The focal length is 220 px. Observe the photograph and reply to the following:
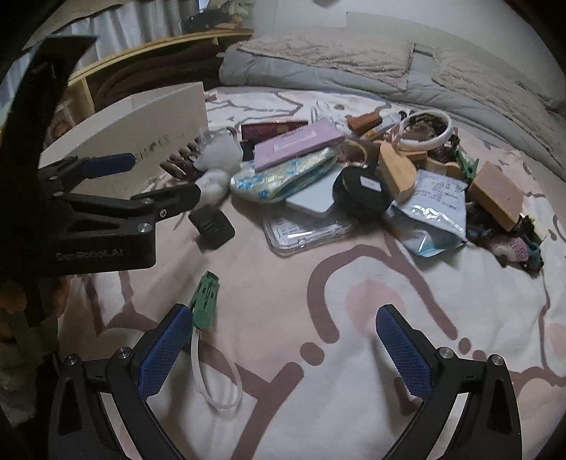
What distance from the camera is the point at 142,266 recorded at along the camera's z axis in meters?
0.082

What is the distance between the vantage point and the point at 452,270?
0.136 meters

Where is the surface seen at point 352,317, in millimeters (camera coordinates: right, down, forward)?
(41, 45, 124)

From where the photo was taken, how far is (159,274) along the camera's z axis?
15.5cm

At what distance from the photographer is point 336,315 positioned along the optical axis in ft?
0.413

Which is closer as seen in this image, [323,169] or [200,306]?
[200,306]

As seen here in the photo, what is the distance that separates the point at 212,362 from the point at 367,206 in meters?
0.148

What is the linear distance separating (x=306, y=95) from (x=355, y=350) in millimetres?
523

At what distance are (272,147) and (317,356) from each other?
202 mm

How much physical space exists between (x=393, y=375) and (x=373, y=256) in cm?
8.7

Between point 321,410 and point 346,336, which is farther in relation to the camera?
point 346,336

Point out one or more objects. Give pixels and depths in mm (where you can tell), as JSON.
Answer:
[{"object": "green clip", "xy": [205, 301], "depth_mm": 126}, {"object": "soft cloth blanket", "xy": [318, 354], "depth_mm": 110}, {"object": "wooden block", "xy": [495, 198]}, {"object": "foil pouch", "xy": [435, 212], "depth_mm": 144}]

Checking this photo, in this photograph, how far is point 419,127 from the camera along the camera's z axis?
0.725ft

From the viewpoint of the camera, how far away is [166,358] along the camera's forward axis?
7.5 cm

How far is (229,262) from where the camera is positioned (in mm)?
159

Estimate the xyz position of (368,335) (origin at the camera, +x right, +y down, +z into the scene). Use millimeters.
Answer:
(50, 55, 116)

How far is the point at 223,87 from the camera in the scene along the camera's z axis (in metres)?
0.751

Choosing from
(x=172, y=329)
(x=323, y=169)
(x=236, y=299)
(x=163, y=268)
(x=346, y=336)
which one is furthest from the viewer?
(x=323, y=169)
